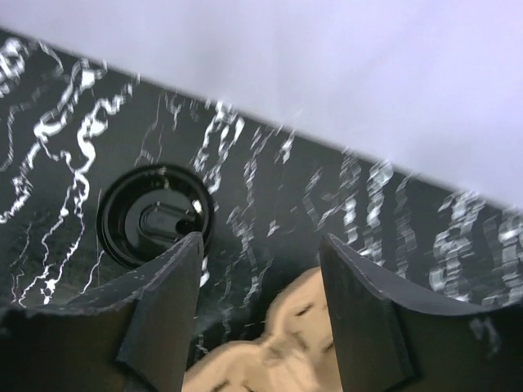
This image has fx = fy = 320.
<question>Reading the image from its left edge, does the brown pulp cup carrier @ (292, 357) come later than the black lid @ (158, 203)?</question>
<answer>yes</answer>
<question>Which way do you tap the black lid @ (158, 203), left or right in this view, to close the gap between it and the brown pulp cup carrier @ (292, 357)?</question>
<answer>right</answer>
